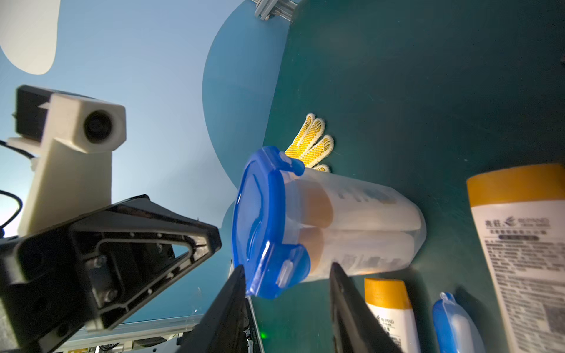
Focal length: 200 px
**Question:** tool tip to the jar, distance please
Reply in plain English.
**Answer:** The fingertips are 3.4 inches from the jar.

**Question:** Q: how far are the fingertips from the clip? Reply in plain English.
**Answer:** About 0.3 inches.

